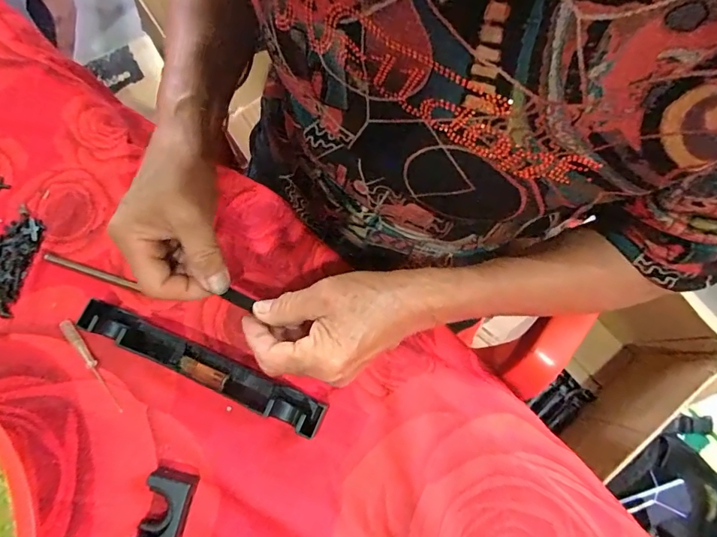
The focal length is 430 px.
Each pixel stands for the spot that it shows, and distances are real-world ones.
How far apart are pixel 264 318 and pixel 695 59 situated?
0.248 meters

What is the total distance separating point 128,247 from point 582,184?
0.265 meters

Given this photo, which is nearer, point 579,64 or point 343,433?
point 579,64

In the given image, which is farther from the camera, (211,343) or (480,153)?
(211,343)

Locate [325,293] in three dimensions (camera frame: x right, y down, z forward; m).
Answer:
(-0.021, 0.015, 0.267)

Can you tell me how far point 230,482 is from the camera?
1.022ft

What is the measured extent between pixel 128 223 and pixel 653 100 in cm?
27.7

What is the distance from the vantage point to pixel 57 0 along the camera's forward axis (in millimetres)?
885

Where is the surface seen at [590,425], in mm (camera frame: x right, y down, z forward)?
(394, 268, 738)

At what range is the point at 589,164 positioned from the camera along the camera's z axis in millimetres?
212

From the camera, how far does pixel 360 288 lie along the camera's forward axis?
264mm

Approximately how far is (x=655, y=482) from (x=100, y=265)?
2.636 ft

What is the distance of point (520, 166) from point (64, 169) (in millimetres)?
378

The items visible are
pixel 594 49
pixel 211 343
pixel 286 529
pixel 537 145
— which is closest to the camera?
pixel 594 49

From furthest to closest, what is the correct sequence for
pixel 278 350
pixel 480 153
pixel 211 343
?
pixel 211 343 → pixel 278 350 → pixel 480 153

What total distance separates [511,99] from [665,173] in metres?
0.076

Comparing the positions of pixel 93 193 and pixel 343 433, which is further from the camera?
pixel 93 193

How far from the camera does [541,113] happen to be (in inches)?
7.38

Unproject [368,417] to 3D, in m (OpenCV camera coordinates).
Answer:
(0.007, 0.111, 0.323)

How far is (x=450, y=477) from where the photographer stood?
31.2 centimetres

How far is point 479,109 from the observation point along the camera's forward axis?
20.6cm

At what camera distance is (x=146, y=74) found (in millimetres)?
786

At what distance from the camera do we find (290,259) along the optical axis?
37.7cm
